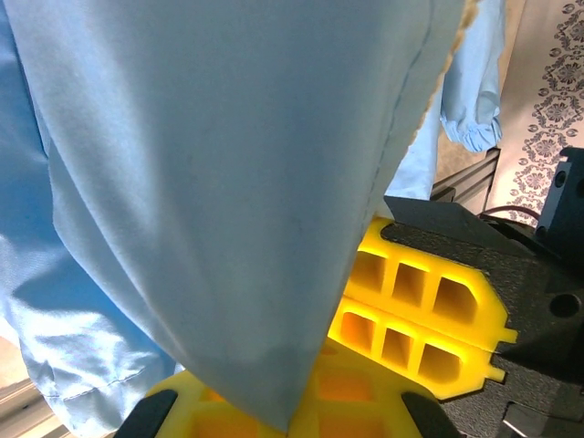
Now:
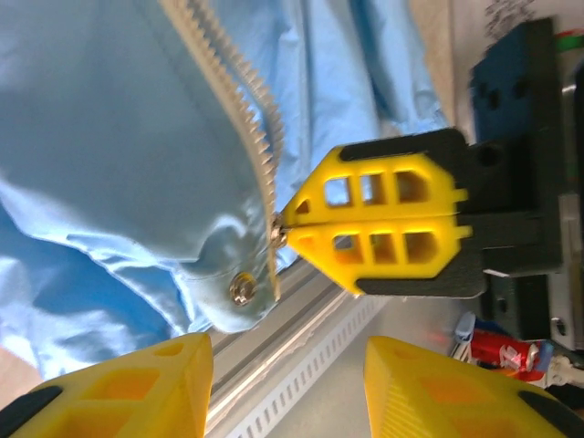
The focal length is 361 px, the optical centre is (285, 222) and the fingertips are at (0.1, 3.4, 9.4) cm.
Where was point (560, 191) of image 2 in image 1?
out of view
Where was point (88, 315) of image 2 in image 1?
[78, 315]
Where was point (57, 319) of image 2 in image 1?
[41, 315]
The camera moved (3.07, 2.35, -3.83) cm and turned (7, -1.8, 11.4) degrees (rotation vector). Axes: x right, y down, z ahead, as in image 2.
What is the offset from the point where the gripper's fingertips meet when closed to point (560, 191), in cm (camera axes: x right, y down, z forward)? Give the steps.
Match in image 1: out of view, so can't triangulate
Estimated depth ≈ 9.8 cm
Right of the camera = (x − centre x) × depth ÷ focal length = (560 − 285) × 9.8 ÷ 361 = 7.5 cm
Down from the camera = (y − centre y) × depth ÷ focal length = (191 − 222) × 9.8 ÷ 361 = -0.8 cm
Offset = (right, down, depth) − fingertips = (7.5, -0.8, 9.8) − (0.1, 3.4, 9.4) = (7.4, -4.2, 0.4) cm
Between the fingers? no
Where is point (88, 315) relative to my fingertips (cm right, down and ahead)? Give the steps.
Match in image 1: (78, 315)
Lens distortion: small
Without the rotation = (78, 315) rotated by (-7, 1.8, -11.4) degrees = (111, 401)
Disparity in y = 401 − 315 = 86 px
Pixels from centre = 401 − 222 = 179 px
Depth = (focal length × move down − pixels from centre × move ahead) ÷ disparity = (361 × 2.35 − 179 × (-3.83)) ÷ 86 = (848.35 − (-685.57)) ÷ 86 = 1533.92 ÷ 86 = 17.8 cm
Right of the camera ≈ -9.9 cm
Down from the camera ≈ 4.7 cm
Offset = (right, down, depth) − fingertips = (-9.9, 4.7, 17.8) − (0.1, 3.4, 9.4) = (-10.0, 1.3, 8.4) cm
Between the fingers? no
